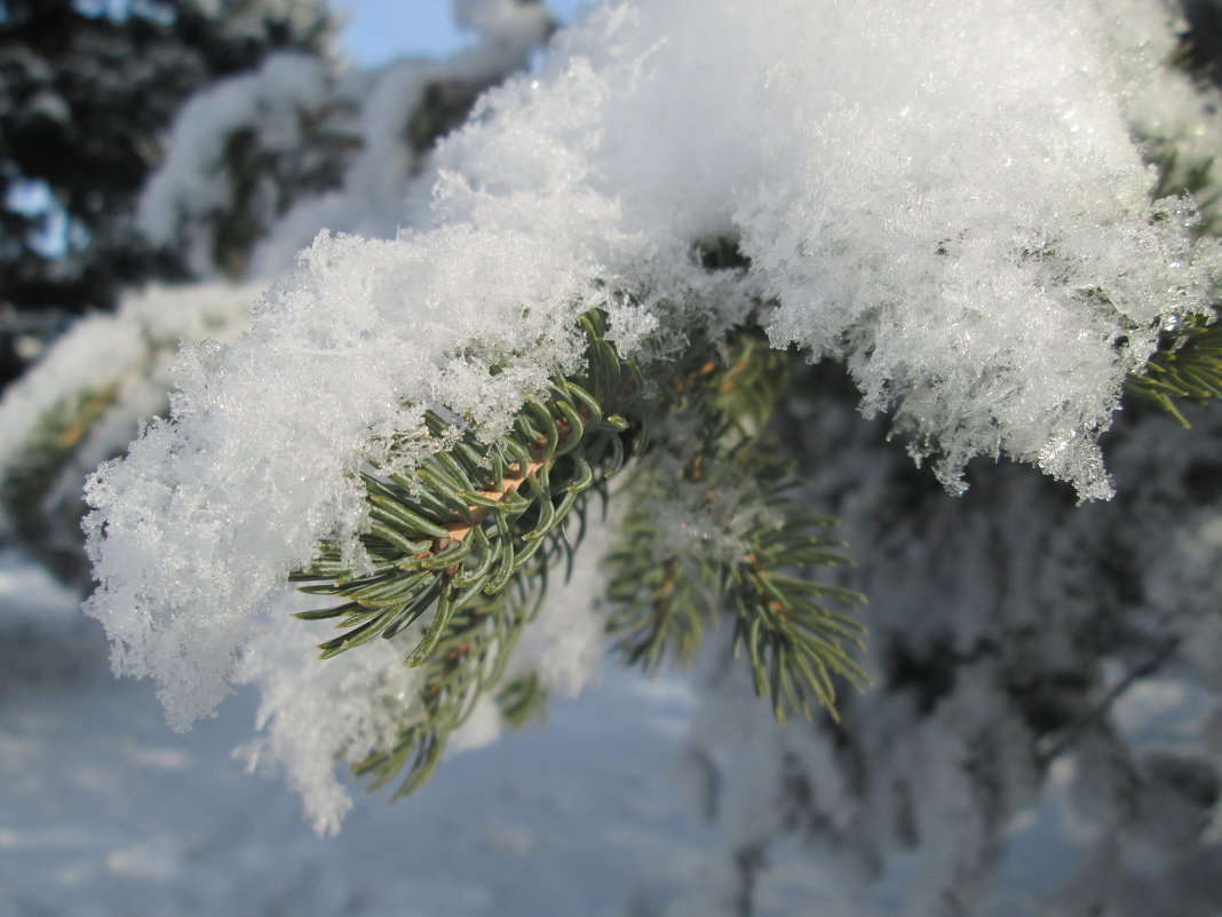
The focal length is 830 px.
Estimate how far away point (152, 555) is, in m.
0.077
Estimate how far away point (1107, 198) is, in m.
0.084
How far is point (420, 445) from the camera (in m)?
0.082
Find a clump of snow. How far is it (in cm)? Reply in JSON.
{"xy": [391, 689], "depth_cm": 12.2}
